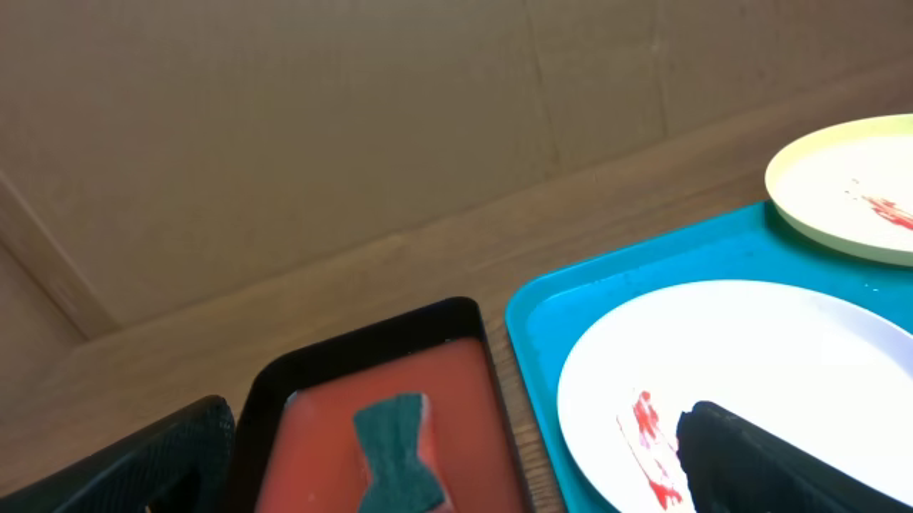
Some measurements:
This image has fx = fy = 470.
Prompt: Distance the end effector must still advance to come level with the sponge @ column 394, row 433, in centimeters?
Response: 14.0 cm.

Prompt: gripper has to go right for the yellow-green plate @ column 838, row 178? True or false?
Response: True.

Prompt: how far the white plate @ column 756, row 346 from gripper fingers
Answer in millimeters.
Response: 262 mm.

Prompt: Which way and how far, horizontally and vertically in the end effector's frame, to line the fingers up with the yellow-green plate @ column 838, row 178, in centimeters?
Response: Right by 31.2 cm / down by 3.5 cm.

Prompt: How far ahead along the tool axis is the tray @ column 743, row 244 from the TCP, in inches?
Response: 10.6 in.

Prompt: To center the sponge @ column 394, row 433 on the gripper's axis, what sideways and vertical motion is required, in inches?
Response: Left by 1.6 in / down by 6.0 in.

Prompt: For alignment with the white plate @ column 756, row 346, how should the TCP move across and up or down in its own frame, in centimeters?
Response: Right by 18.3 cm / down by 10.0 cm.

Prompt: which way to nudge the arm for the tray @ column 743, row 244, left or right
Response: Right.

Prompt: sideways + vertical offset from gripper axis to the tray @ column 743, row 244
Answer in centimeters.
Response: Right by 23.1 cm / down by 8.2 cm.

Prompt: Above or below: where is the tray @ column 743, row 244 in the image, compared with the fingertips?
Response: Above.

